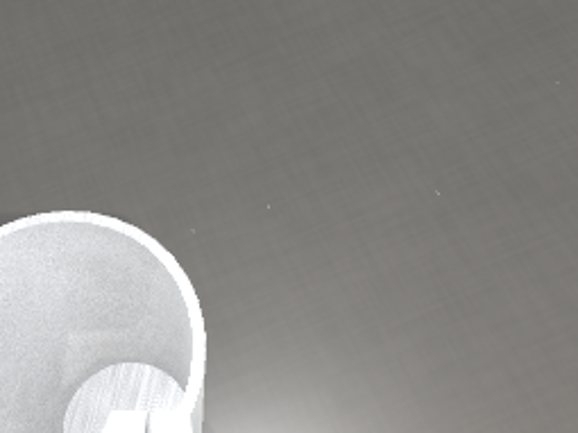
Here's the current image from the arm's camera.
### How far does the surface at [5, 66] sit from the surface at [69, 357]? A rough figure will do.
It comes to 6 inches.

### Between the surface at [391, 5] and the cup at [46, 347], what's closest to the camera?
That would be the cup at [46, 347].

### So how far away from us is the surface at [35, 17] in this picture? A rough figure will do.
Around 14 inches.

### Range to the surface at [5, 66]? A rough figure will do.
Around 14 inches.

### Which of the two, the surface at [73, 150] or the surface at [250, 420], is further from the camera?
The surface at [73, 150] lies farther out.

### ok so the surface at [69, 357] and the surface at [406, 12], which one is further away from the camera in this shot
Probably the surface at [406, 12].

